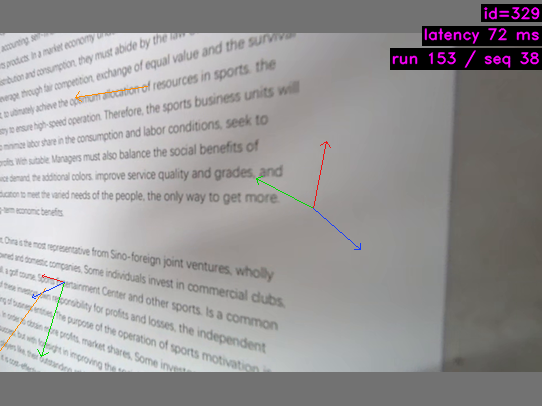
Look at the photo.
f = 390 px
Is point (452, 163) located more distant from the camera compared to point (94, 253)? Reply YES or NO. NO.
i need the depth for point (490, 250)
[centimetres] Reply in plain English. Point (490, 250) appears at a camera distance of 9.3 centimeters.
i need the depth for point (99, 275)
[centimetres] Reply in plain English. Relative to the camera, point (99, 275) sits at a depth of 12.8 centimeters.
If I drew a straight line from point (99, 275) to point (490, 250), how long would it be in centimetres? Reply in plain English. Point (490, 250) lies at a distance from point (99, 275) of about 10.9 centimeters.
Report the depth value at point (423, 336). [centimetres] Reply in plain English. From the viewpoint of this photo, point (423, 336) is 9.7 centimeters away.
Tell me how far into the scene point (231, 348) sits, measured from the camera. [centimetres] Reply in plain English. The z-distance from the camera to point (231, 348) is 11.2 centimeters.
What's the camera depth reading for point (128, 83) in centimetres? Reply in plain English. The range from the camera to point (128, 83) is 12.1 centimeters.
